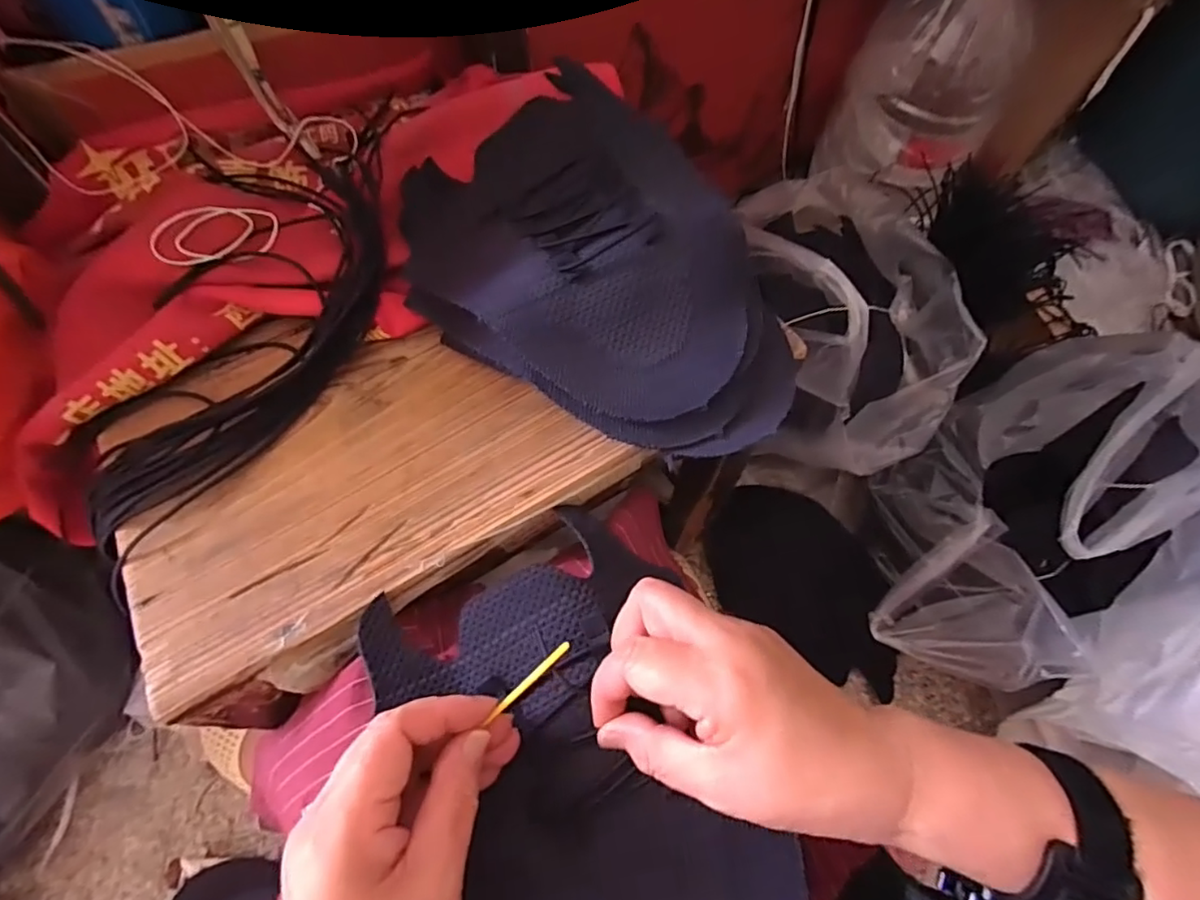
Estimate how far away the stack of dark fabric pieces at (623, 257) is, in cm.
36.2
